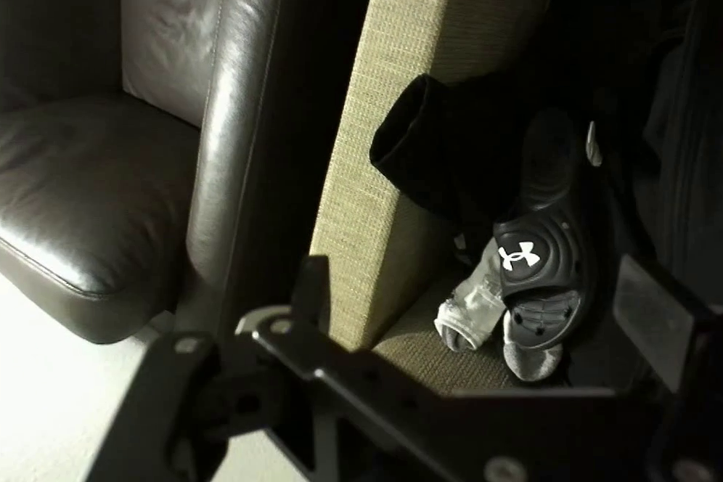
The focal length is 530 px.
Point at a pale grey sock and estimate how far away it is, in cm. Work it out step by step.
Location: (470, 311)
Edge pixels: (460, 284), (502, 316)
Apparent size = √((502 - 460)² + (316 - 284)²) = 53 px
True size ≈ 6.6 cm
Depth = focal length × true size / apparent size = 530 × 6.6 / 53 = 66.0 cm
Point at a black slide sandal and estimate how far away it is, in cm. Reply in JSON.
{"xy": [546, 249], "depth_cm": 57.6}
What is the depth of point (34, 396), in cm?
81.0
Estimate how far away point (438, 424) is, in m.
0.080
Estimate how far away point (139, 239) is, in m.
0.837
